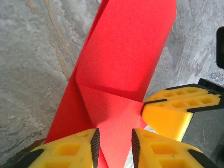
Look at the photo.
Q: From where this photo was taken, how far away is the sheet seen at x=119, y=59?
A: around 9.7 cm
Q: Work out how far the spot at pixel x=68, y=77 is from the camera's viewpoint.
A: around 7.1 cm
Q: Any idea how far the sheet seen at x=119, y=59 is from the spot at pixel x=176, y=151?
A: around 6.5 cm
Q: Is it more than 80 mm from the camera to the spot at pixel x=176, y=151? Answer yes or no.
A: no
